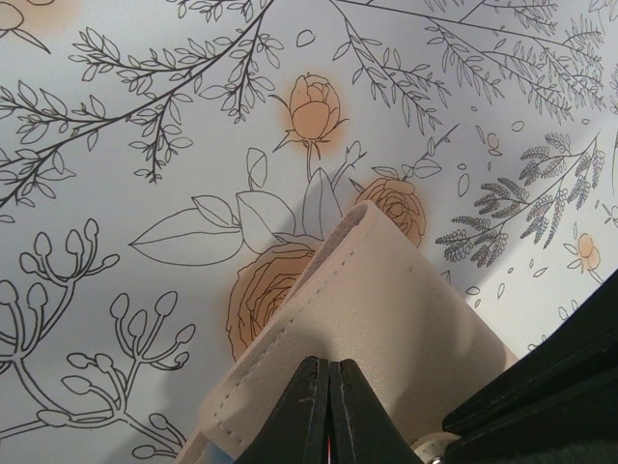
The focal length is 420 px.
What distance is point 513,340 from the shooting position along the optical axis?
0.149 meters

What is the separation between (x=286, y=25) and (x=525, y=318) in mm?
130

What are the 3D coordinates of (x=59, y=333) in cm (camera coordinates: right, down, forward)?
(-5.1, 2.1, 8.7)

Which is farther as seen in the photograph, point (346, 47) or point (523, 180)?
point (523, 180)

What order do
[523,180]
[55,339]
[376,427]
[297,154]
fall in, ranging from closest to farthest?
1. [376,427]
2. [55,339]
3. [297,154]
4. [523,180]

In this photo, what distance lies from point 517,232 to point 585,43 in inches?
3.97

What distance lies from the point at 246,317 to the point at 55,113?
0.062 meters

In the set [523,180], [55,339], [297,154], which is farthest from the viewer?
[523,180]

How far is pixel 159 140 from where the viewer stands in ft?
0.321

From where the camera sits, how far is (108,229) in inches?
3.62

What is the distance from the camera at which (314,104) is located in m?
0.117

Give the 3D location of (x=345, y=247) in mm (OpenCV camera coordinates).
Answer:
(9, 4, 102)

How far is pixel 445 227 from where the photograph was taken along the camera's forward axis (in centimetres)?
13.7

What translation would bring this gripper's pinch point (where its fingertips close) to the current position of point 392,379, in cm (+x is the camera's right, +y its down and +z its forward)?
(1.6, 0.3, 0.9)

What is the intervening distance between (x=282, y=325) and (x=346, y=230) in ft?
0.107

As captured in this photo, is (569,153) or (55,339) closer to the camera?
(55,339)

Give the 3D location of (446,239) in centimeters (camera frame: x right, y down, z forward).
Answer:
(4.6, 0.2, 13.7)

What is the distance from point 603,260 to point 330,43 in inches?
5.98

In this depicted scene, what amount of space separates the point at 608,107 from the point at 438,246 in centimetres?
12.7

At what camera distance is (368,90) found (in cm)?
12.6

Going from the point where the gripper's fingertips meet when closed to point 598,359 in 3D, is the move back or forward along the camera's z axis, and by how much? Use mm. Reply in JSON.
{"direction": "back", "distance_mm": 19}

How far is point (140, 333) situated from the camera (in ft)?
0.308

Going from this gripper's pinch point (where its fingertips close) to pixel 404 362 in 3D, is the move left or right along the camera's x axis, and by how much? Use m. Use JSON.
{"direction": "right", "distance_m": 0.020}

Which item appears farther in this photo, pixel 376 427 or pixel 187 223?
pixel 187 223

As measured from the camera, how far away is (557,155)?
167 millimetres

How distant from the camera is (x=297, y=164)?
0.114 metres

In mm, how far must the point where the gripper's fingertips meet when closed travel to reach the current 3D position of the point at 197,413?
32
